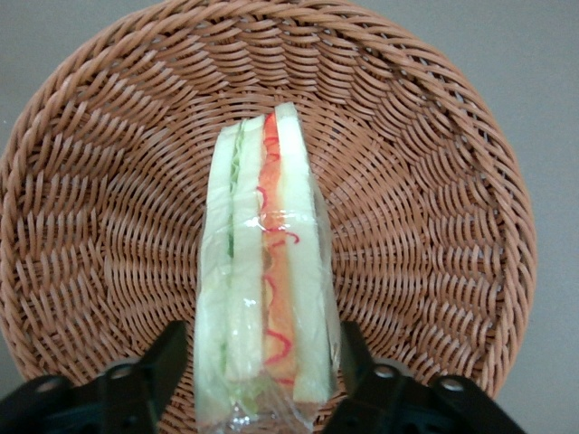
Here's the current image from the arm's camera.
Looking at this photo, what's the depth of the sandwich near (264, 262)? Measure in centimetres. Reply in plain English.
=> Estimated at 13.3 cm.
On the wrist camera, does the arm need to shift up or down to be pointed dead at the sandwich near (264, 262)? Reply in plain English.
=> Move the hand up.
